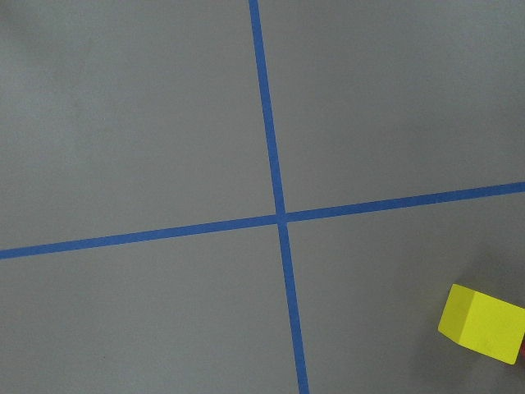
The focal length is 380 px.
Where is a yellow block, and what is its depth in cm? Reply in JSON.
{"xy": [480, 322], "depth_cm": 32.8}
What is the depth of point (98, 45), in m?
0.434
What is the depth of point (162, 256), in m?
0.410
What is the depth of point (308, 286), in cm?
39.4
